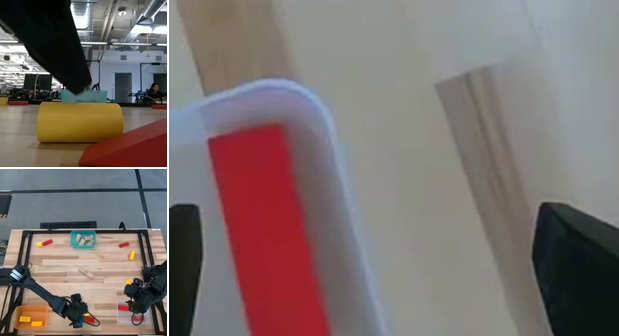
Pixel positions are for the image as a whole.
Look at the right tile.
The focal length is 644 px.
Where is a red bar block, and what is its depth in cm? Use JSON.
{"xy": [270, 244], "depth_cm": 25.3}
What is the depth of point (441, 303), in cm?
25.9
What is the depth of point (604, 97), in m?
0.251
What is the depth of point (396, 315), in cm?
26.1
